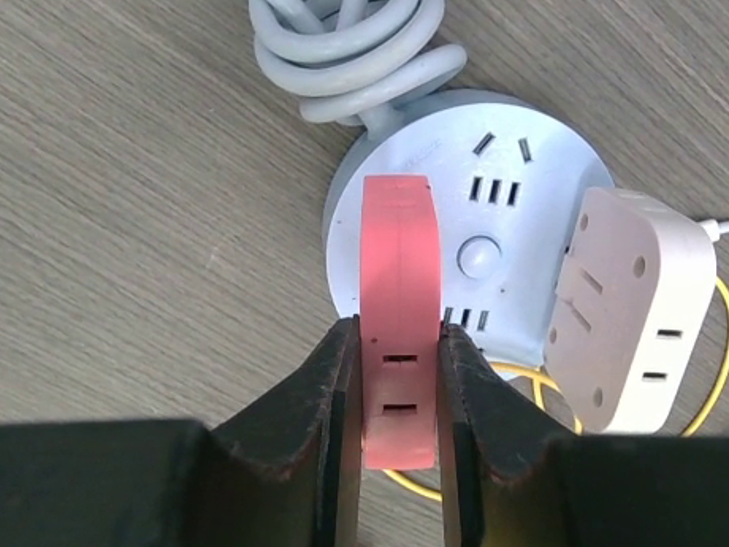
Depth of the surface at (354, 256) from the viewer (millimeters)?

200 mm.

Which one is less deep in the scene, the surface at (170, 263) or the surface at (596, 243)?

The nearer one is the surface at (596, 243).

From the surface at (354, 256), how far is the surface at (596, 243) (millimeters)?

They're about 75 mm apart.

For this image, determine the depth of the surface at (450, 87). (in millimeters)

Maybe 209 mm.

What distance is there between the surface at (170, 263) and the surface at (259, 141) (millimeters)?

I get 54 mm.

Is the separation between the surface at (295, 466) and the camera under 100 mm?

Yes.

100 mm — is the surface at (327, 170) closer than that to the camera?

No.

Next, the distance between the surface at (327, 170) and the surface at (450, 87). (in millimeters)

Estimated: 51 mm.

